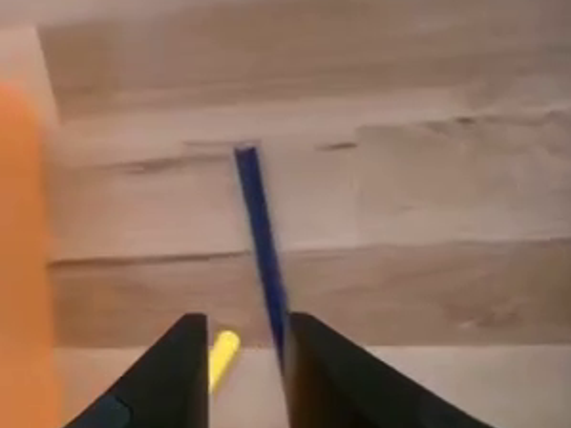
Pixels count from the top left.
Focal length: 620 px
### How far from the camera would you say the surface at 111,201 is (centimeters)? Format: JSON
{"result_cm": 22}

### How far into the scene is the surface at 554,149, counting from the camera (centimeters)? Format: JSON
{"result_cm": 21}

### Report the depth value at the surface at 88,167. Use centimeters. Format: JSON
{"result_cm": 22}

